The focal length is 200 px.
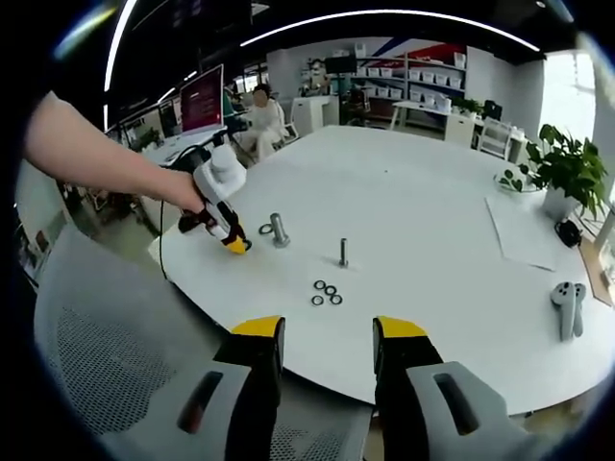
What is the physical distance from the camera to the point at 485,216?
41.2 cm

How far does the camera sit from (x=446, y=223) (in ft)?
1.330

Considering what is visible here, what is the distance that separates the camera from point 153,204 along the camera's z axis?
159.5 cm

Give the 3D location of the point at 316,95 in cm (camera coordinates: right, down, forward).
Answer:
(-10.4, -317.9, 401.9)

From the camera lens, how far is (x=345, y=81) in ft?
10.777

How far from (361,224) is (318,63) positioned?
201.93 inches

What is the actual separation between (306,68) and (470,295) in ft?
19.354

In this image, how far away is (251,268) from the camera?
357mm

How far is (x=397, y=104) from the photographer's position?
97.34 inches

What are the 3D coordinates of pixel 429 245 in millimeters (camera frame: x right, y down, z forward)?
(213, 29, 361)

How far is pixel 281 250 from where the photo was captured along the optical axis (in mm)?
386

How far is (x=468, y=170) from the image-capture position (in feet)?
2.034

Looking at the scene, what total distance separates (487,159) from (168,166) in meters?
1.345

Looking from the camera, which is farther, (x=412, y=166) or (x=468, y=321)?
(x=412, y=166)

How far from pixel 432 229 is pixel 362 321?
26.2 cm

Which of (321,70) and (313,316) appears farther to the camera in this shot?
(321,70)

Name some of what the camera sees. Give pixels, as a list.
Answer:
- mesh chair [115,354]
- potted plant [567,173]

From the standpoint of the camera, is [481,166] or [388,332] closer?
[388,332]
